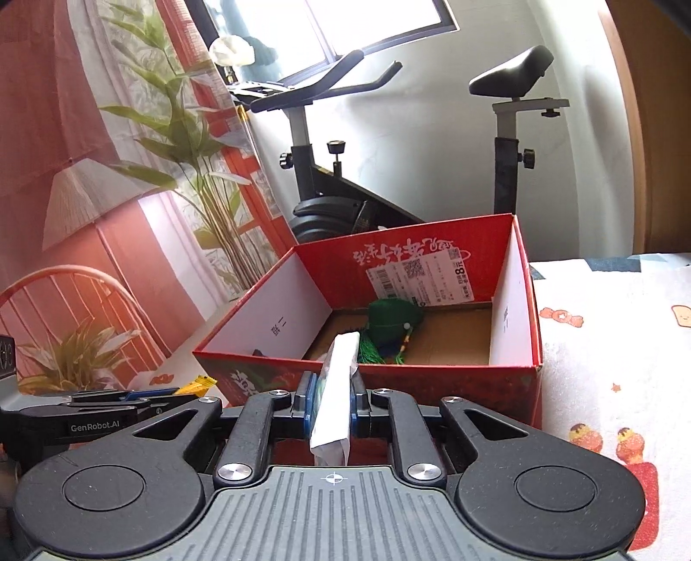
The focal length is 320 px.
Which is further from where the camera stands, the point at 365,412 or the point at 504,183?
the point at 504,183

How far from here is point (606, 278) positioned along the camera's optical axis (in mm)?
319

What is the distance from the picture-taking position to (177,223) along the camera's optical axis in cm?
61.7

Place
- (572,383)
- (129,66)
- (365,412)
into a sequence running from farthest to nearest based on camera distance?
1. (129,66)
2. (572,383)
3. (365,412)

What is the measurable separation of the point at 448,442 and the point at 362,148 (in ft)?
3.75

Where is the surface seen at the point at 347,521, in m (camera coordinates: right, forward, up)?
(0.003, 0.048, -0.040)

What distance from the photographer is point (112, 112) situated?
1.481 feet

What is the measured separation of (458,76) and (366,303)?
84.4 cm

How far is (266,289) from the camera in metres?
0.40

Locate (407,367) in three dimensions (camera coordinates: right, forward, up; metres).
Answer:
(0.044, 0.182, -0.039)

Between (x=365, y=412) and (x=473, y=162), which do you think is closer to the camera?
(x=365, y=412)

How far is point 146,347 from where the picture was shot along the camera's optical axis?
1.795 feet

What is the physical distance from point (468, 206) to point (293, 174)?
2.219 ft

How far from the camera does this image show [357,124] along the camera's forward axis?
1012 millimetres

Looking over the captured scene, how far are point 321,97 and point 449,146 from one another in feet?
1.47

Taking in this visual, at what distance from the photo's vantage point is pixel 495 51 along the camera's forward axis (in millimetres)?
661

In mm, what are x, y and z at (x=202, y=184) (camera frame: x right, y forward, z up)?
(-296, 667, 267)

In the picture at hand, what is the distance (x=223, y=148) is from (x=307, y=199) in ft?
1.05

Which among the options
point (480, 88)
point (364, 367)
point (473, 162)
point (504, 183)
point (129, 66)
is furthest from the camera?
point (473, 162)

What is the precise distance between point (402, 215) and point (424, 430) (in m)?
0.85

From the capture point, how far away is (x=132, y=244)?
1.724 feet

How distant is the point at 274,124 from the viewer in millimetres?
1092

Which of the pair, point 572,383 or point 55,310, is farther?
point 55,310
